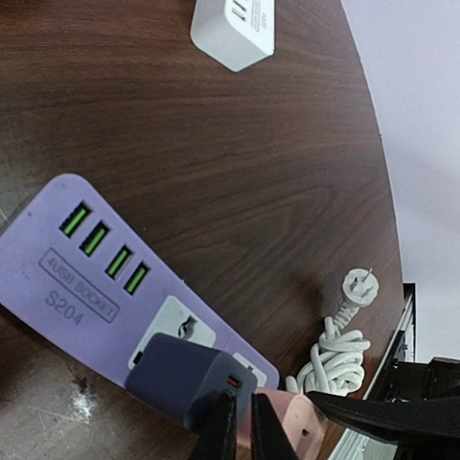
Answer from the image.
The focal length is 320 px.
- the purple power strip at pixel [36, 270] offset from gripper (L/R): 6.3 centimetres left.
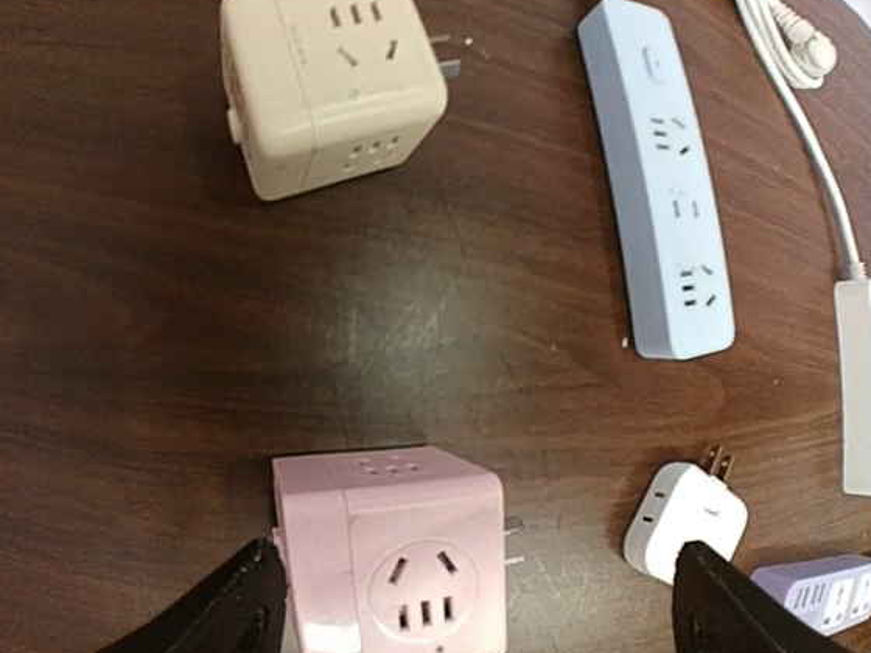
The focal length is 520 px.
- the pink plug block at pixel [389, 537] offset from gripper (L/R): 2.3 centimetres left.
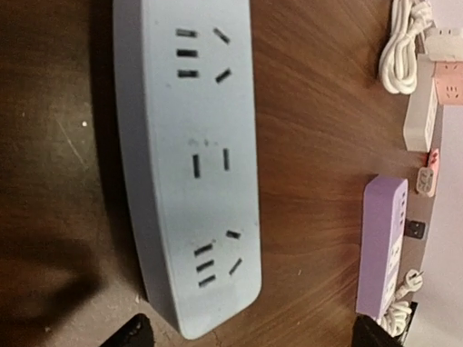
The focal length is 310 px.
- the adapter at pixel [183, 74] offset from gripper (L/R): 2.1 centimetres left.
